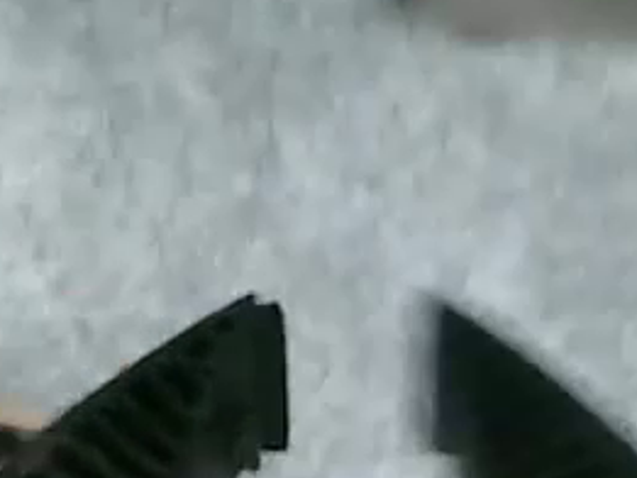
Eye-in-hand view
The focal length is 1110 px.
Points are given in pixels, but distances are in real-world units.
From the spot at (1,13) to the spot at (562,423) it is 4.0 inches.
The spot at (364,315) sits 7.6 inches from the camera.
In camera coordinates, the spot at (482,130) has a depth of 6.5 inches.
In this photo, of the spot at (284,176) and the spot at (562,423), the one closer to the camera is the spot at (562,423).
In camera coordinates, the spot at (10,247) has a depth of 7.6 inches.
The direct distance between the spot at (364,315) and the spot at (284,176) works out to 1.3 inches.
